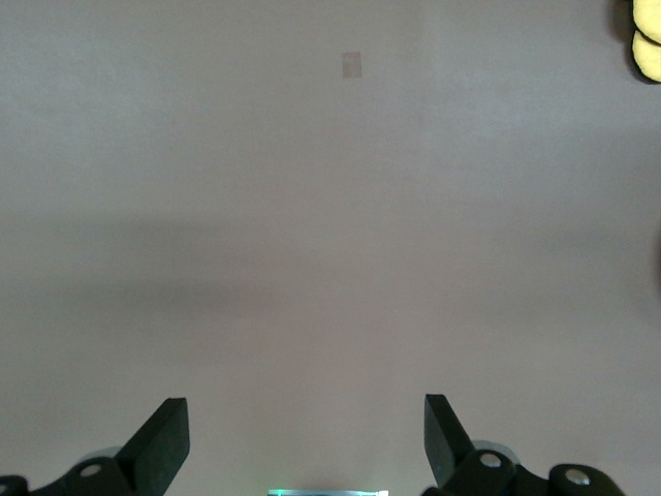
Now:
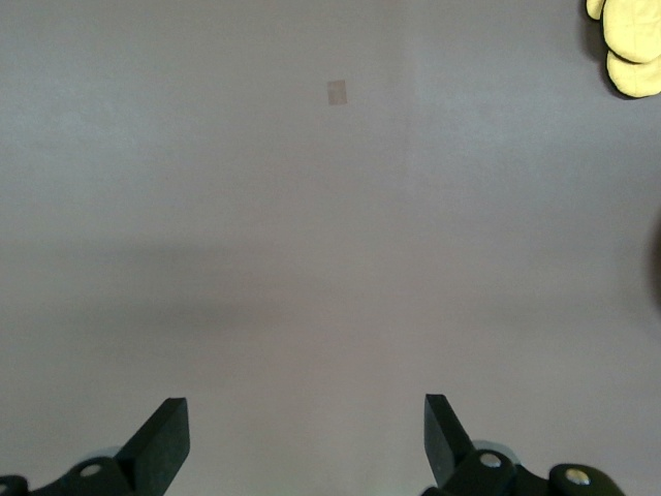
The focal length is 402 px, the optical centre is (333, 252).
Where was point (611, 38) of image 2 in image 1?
[641, 18]
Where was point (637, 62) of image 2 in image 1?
out of view
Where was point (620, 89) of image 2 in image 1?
[644, 72]
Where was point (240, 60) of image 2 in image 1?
[251, 26]
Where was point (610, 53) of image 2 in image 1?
[638, 33]
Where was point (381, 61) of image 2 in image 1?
[399, 33]
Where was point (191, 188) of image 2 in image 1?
[196, 160]
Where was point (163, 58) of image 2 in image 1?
[170, 20]
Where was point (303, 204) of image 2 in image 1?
[312, 180]
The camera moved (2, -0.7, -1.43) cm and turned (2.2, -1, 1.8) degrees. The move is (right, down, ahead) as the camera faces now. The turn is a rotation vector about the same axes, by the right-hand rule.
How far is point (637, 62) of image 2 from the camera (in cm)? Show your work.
Match in image 1: out of view, so can't triangulate
Depth: about 49.5 cm
